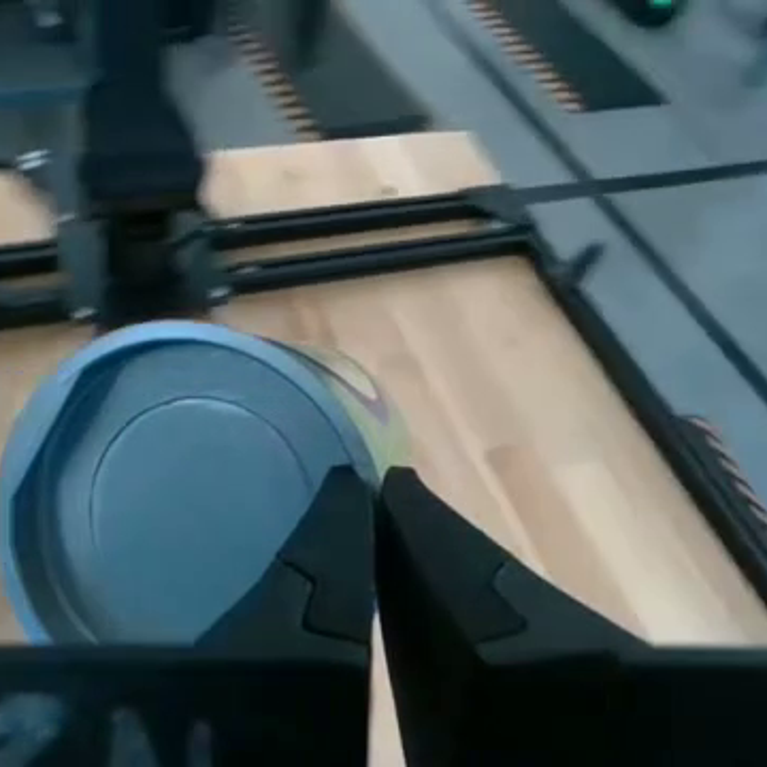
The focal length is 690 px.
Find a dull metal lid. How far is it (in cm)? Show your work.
Location: (184, 433)
Opposite edges: (14, 604), (292, 356)
Span in pixels = sqrt((292 - 14)^2 + (604 - 356)^2) = 373 px
Real span: about 6.2 cm
Depth = focal length * real span / span in pixels = 690 * 6.2 / 373 = 11.5 cm
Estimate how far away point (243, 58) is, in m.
2.415
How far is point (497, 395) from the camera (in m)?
0.566
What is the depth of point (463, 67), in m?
2.570
